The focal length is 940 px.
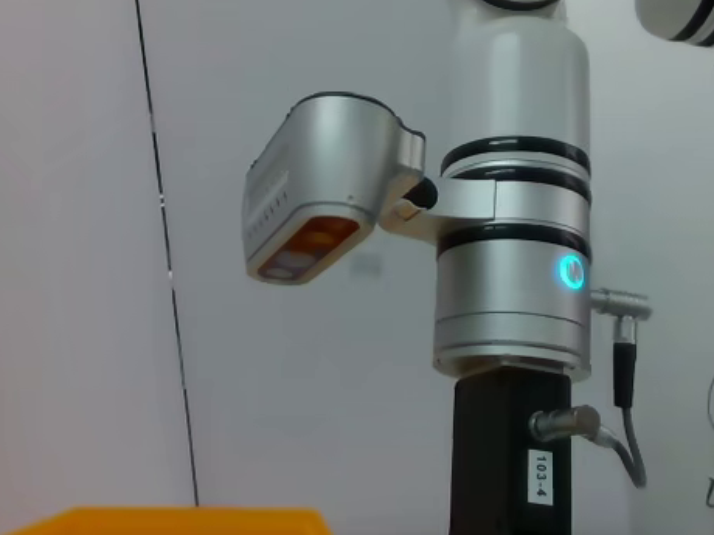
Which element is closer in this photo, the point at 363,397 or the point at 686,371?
the point at 363,397

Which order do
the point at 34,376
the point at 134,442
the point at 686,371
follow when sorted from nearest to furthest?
the point at 34,376
the point at 134,442
the point at 686,371

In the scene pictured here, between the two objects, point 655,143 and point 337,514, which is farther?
point 655,143

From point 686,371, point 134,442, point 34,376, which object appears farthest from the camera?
point 686,371

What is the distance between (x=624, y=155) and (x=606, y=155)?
4.9 cm

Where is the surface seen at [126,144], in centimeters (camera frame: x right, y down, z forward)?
(-21.4, -11.4, 87.3)

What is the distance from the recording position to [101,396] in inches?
30.89

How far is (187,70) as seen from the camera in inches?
35.85

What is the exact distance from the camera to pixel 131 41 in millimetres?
901

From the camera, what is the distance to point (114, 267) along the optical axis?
0.828 m

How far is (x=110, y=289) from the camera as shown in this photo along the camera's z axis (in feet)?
2.685

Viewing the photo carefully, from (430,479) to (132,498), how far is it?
0.858 feet

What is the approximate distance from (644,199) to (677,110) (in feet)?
0.816

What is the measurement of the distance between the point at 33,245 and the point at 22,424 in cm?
13.6

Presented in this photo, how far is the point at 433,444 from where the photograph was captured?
84.7 centimetres

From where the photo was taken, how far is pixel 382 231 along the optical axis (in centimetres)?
85.9

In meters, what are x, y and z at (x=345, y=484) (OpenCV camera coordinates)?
(-0.011, 0.200, 0.872)

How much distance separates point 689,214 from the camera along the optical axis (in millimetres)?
2593

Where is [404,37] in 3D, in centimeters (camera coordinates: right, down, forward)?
(4.2, -20.6, 85.1)

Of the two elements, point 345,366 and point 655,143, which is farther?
point 655,143

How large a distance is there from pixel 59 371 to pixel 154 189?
243 millimetres

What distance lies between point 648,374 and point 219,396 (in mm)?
1974

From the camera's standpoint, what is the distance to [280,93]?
2.905ft
